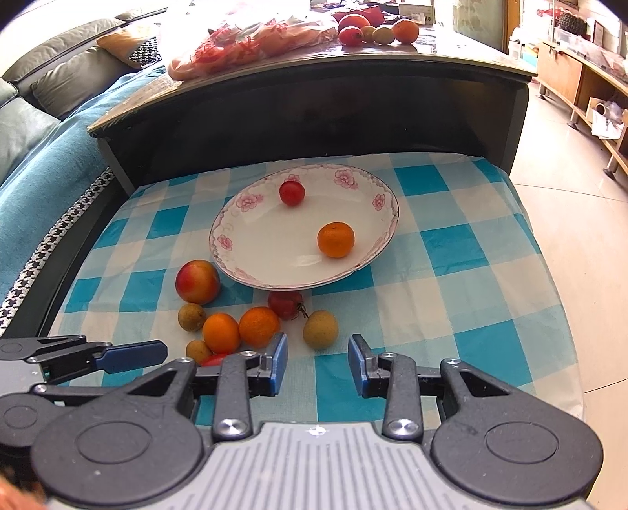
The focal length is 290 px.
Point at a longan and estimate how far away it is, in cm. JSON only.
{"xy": [320, 328], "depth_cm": 21.3}
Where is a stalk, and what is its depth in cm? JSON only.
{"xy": [301, 308], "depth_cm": 23.7}
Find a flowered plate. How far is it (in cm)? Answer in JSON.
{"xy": [251, 204], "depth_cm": 31.7}
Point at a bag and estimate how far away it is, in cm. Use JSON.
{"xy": [243, 47], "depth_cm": 26.8}
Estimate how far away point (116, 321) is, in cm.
26.8
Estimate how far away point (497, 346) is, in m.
0.194
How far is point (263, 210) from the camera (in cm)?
32.0
